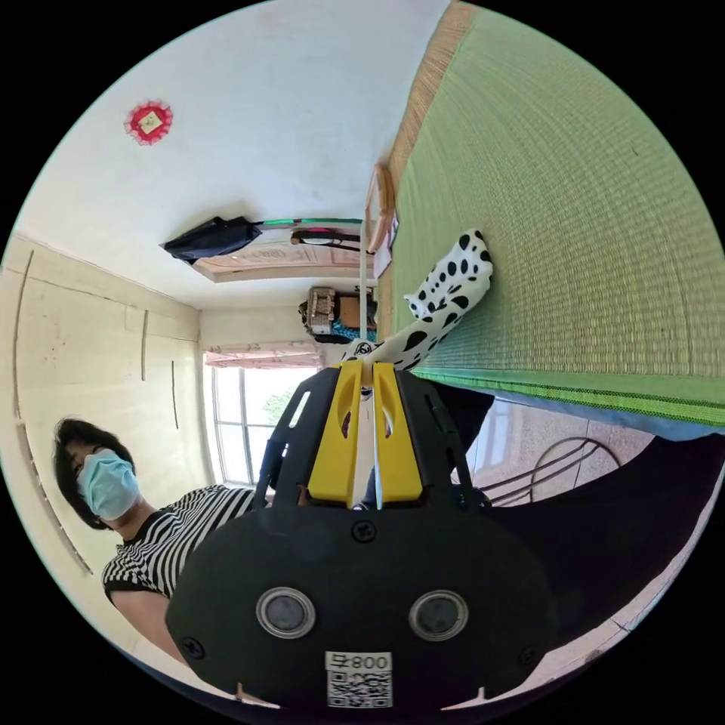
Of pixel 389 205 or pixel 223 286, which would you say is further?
pixel 223 286

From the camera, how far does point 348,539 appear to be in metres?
0.043

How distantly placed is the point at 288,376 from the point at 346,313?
155.2cm

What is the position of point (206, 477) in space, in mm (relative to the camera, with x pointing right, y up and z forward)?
(-3231, -2194, 3243)

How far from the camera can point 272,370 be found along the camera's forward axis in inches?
134.45

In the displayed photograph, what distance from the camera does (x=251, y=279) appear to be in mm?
2209

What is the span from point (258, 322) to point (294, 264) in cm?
154.0

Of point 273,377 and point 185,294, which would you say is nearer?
point 185,294

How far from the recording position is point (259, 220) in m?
1.209

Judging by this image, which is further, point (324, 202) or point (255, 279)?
point (255, 279)

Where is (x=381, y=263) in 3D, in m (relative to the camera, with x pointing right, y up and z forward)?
(0.083, 0.575, 1.075)

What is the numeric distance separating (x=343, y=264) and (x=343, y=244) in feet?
2.616

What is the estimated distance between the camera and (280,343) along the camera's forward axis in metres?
3.266

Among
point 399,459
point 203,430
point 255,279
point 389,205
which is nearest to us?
point 399,459

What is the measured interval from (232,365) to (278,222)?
2.714 m

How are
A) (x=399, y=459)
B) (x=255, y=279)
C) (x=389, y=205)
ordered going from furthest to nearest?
(x=255, y=279)
(x=389, y=205)
(x=399, y=459)

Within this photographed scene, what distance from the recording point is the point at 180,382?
2743 mm

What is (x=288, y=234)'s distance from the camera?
1.412 m

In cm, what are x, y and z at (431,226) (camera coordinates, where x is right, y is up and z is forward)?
(18.6, 40.3, 50.2)

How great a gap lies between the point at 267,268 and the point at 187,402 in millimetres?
2749

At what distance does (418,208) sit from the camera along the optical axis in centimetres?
57.0

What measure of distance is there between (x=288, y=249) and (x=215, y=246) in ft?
2.284

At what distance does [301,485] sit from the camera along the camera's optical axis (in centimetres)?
6.1
